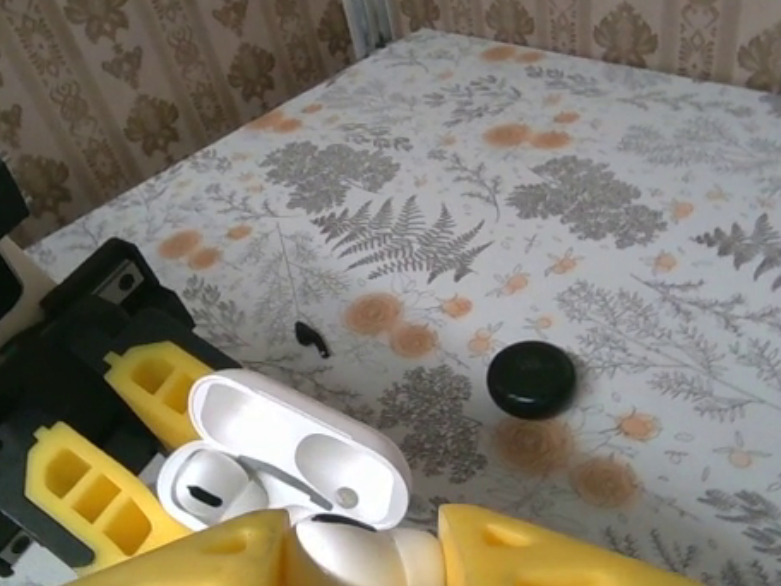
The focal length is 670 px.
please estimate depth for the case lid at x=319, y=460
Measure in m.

0.158 metres

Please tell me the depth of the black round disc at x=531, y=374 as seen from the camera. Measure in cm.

36.3 centimetres

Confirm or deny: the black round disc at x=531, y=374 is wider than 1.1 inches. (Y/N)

Y

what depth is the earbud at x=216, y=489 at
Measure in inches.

6.2 inches

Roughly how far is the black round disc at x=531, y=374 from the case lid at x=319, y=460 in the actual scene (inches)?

9.0 inches

